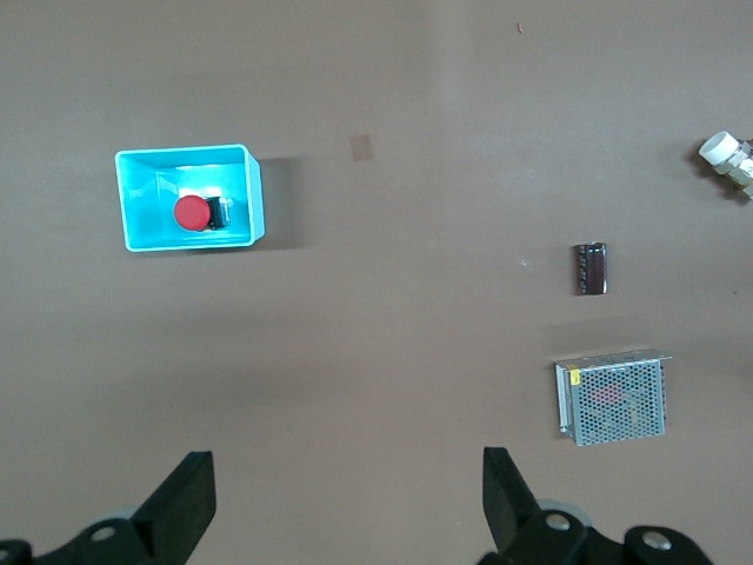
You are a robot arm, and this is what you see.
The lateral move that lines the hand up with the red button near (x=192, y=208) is 19.3 centimeters left.
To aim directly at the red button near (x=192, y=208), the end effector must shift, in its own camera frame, up.
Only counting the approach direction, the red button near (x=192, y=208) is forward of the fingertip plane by 33.7 centimeters.
